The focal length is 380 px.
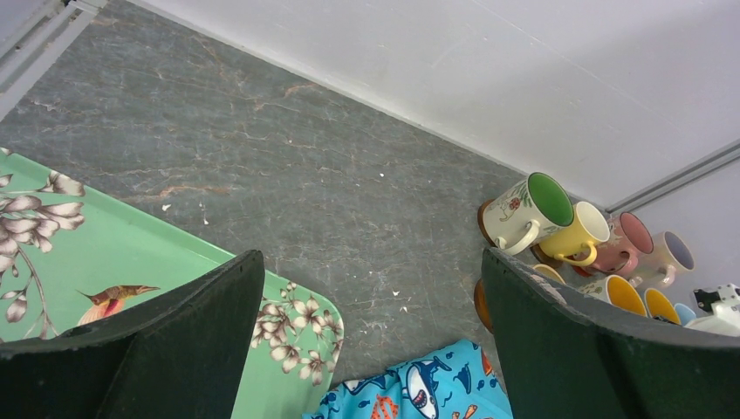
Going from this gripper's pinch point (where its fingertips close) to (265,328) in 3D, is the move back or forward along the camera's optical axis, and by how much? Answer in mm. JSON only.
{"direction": "forward", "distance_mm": 276}

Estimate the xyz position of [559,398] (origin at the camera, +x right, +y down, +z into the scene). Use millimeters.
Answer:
(42, 43, 86)

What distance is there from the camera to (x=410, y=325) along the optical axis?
20.37 inches

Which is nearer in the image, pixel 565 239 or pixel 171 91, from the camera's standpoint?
pixel 171 91

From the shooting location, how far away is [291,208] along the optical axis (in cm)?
52.2

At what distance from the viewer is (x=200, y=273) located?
0.420 meters

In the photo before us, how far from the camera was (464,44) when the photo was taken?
62.3cm

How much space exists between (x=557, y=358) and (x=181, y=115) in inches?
21.64

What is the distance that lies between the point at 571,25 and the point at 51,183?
2.385ft

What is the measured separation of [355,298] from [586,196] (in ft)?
2.333

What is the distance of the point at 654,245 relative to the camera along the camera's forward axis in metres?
0.719

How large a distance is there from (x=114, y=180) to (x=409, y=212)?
15.94 inches

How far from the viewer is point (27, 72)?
44.8 cm

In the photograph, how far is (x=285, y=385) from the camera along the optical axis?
0.407 meters

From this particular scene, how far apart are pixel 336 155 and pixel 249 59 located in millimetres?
218

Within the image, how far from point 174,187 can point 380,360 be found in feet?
1.097

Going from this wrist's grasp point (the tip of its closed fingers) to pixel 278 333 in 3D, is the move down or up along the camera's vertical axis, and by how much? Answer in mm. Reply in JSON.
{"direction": "down", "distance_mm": 122}

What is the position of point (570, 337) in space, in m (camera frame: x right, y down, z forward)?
(0.042, 0.027, 0.081)

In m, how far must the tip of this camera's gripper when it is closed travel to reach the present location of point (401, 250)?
0.428

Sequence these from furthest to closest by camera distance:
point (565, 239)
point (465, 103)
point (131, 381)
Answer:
1. point (465, 103)
2. point (565, 239)
3. point (131, 381)

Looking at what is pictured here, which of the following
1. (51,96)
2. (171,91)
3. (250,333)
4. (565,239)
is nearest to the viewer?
(250,333)

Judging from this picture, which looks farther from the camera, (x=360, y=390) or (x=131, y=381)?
(x=360, y=390)

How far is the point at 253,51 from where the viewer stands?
0.633m

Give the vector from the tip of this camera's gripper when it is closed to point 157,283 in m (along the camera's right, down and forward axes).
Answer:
(-0.229, 0.058, 0.248)

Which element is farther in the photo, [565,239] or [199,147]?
[565,239]

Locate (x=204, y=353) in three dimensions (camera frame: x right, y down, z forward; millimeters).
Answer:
(-44, 37, 96)

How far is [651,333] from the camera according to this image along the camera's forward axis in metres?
0.068
